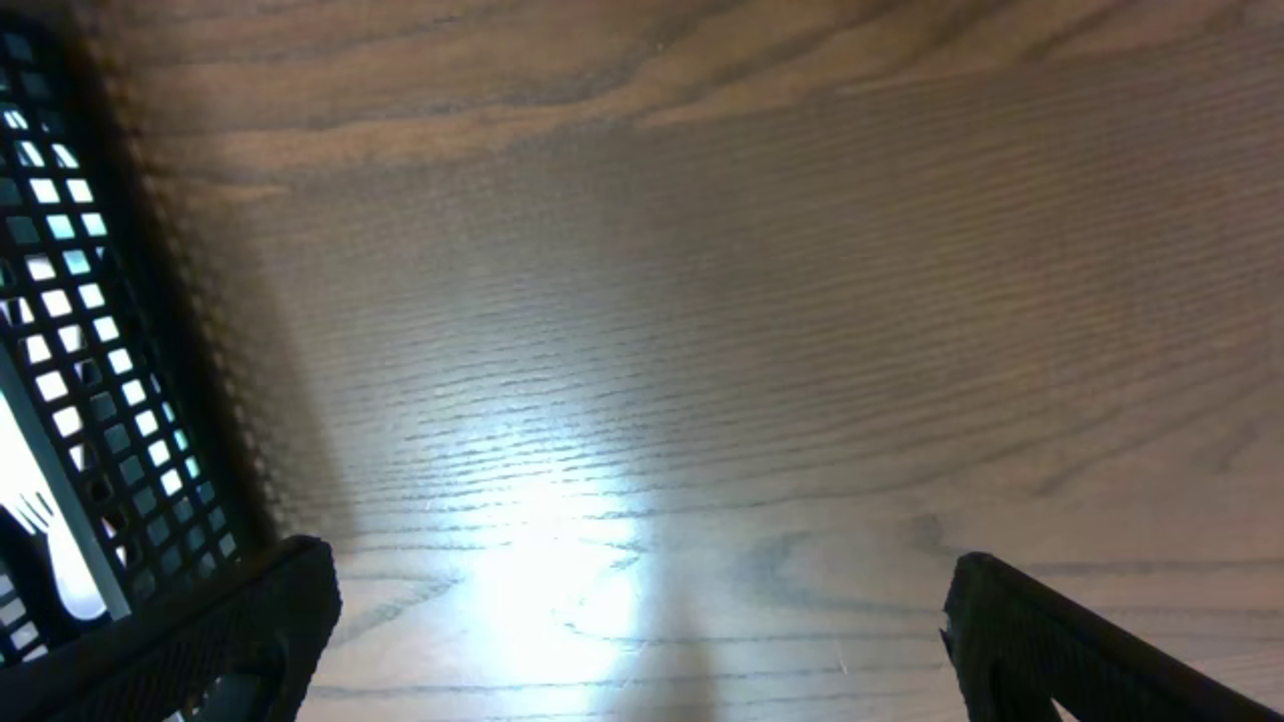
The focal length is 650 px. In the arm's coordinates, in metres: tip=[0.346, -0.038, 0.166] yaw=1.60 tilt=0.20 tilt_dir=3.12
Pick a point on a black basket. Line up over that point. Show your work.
Black basket: pixel (105, 372)
Where the gripper would land: (634, 344)
Gap right in the image ≈ -0.188 m
Gap up in the image ≈ -0.002 m
Image right, in the arm's axes = (cos(yaw), sin(yaw)) = (cos(1.60), sin(1.60)) = (-0.029, 1.000)
Image up, in the arm's axes = (-sin(yaw), cos(yaw)) = (-1.000, -0.029)
Move = gap right * image right + gap up * image up = -0.188 * (-0.029, 1.000) + (-0.002) * (-1.000, -0.029) = (0.007, -0.188) m
Target = tip + move = (0.346, -0.038) + (0.007, -0.188) = (0.353, -0.226) m
Length of the move = sqrt(0.007^2 + (-0.188)^2) = 0.188 m
Lined up before the move (within 0.02 m)? 0.188 >= 0.02, so no
